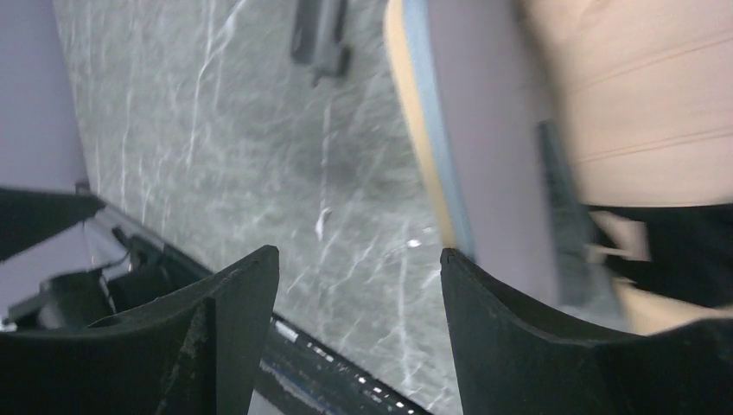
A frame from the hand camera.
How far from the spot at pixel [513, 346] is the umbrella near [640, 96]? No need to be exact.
It comes to 0.11 m.

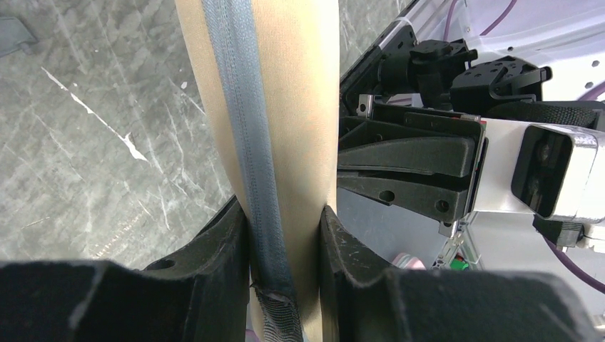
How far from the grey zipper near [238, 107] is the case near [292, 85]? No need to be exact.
It comes to 0.02 m.

